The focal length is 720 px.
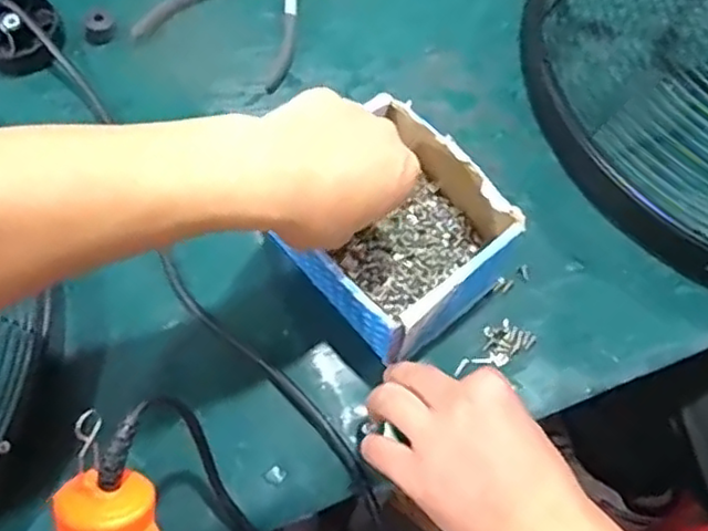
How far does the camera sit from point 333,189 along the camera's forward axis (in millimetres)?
351

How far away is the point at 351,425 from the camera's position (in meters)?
0.45

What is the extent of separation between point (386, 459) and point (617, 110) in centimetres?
34.4

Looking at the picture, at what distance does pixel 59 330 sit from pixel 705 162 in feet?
1.56

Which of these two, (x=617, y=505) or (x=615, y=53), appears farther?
(x=617, y=505)

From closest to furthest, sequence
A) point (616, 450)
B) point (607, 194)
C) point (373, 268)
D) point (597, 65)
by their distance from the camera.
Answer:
point (373, 268) → point (607, 194) → point (597, 65) → point (616, 450)

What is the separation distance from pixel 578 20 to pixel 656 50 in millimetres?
67

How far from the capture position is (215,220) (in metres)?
0.32

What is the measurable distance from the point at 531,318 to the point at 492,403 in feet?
0.42

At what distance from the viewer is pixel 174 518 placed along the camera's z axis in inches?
16.39

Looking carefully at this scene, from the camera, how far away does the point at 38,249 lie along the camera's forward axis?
0.923ft

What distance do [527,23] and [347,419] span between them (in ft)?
1.18

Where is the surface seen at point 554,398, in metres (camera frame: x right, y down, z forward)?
(0.127, 0.085, 0.462)

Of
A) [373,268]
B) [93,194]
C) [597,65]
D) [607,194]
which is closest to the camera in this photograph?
[93,194]

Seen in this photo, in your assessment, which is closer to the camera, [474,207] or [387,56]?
[474,207]

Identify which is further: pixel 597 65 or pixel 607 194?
pixel 597 65

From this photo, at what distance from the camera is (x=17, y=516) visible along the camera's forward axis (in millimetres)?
416

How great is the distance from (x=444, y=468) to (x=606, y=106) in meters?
0.34

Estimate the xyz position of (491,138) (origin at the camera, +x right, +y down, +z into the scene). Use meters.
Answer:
(0.103, -0.095, 0.551)

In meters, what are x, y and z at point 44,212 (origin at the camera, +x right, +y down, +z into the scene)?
(-0.121, -0.020, 0.277)

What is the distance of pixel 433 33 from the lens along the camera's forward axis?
1.936 feet

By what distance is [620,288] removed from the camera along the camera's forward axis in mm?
501

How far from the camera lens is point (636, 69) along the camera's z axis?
590mm
